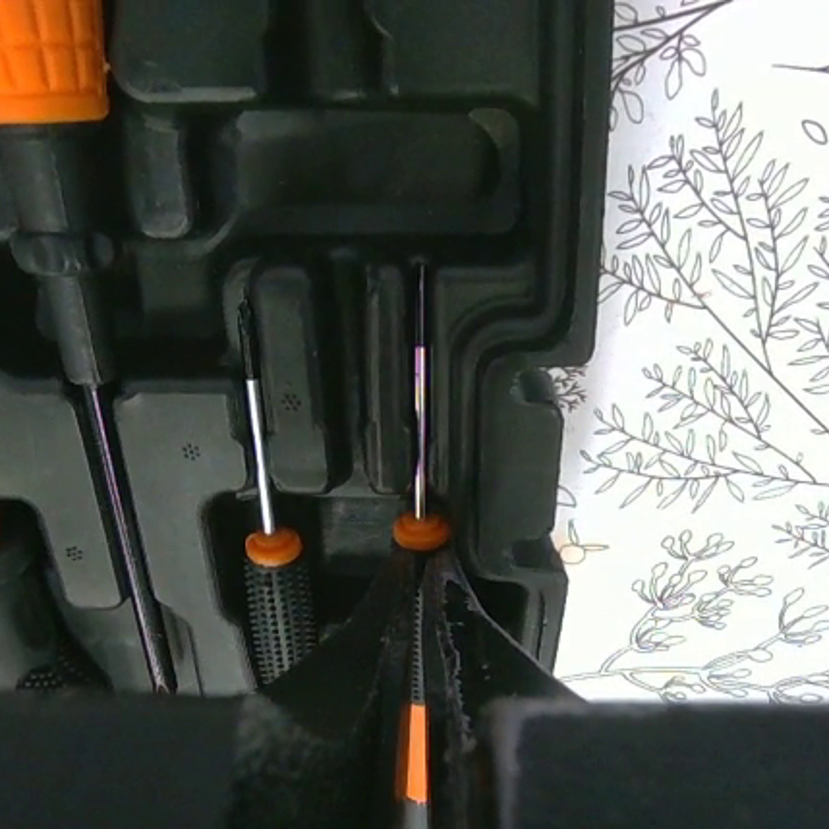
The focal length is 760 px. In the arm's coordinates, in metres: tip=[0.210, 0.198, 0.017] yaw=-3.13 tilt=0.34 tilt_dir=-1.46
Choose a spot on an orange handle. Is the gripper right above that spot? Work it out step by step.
Orange handle: pixel (22, 62)
Going straight down, the gripper lands at: (423, 499)
Gap right in the image ≈ -0.053 m
Gap up in the image ≈ 0.089 m
Image right, in the arm's axes = (cos(yaw), sin(yaw)) = (cos(-3.13), sin(-3.13)) = (-1.000, -0.012)
Image up, in the arm's axes = (-sin(yaw), cos(yaw)) = (0.012, -1.000)
Move = gap right × image right + gap up × image up = -0.053 × (-1.000, -0.012) + 0.089 × (0.012, -1.000) = (0.054, -0.088) m
Goal = tip + move = (0.210, 0.198) + (0.054, -0.088) = (0.264, 0.110) m
Length of the move = √(0.054² + (-0.088)²) = 0.103 m
Lined up (within 0.02 m)? 0.103 ≥ 0.02, so no
